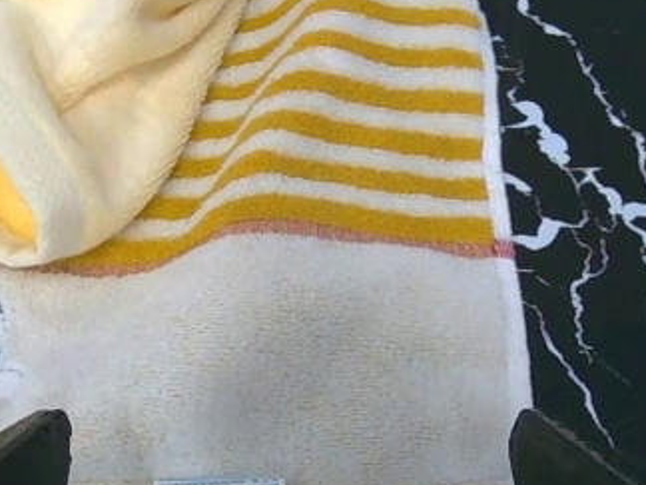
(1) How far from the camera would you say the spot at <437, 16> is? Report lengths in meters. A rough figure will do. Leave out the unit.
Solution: 0.27
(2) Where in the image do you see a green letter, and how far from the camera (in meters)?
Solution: not in view
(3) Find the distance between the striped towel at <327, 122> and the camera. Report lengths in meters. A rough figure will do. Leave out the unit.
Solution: 0.25
